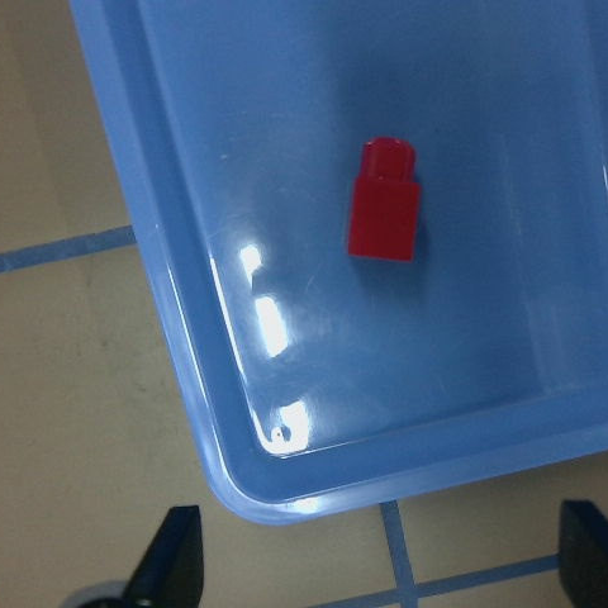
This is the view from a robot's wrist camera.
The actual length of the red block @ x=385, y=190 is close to 5.7 cm.
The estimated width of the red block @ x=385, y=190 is 3.1 cm.
